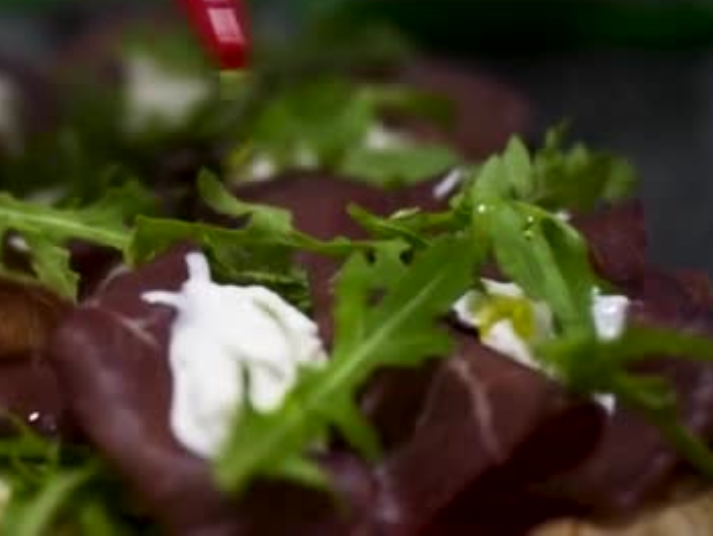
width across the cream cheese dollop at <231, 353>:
3.7 cm
